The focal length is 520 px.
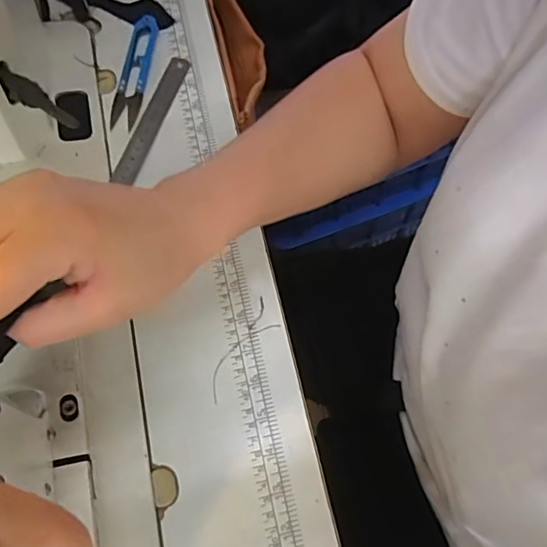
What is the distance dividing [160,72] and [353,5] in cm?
29.4

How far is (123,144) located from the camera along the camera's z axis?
45.3cm

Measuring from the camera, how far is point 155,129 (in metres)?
0.456

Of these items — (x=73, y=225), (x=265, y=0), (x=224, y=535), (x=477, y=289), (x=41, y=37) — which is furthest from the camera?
(x=265, y=0)

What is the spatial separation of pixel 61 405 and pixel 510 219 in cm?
29.9

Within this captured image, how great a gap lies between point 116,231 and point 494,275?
0.638ft

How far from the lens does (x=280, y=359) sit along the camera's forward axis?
14.77 inches

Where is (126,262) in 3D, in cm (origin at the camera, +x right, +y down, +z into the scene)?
(-6.2, -0.4, 21.9)

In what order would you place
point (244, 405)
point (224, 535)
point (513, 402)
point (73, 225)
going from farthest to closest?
1. point (244, 405)
2. point (224, 535)
3. point (513, 402)
4. point (73, 225)

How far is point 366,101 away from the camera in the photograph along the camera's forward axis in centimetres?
35.4

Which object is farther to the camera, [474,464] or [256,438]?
[256,438]

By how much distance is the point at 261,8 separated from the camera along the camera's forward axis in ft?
2.065

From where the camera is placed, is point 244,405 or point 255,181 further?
point 244,405

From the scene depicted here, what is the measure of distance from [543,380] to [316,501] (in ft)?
0.537

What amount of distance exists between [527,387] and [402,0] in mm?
624

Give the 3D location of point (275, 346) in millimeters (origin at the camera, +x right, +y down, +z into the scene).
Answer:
(1, 54, 380)

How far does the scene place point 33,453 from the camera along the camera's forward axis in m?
0.328

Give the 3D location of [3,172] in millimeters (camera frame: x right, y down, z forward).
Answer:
(-225, -83, 433)

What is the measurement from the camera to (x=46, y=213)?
20.0 centimetres

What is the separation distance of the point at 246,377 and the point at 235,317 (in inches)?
1.86

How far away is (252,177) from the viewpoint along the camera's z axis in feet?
0.978

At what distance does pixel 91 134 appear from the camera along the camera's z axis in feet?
1.519

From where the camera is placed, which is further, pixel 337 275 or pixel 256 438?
pixel 337 275
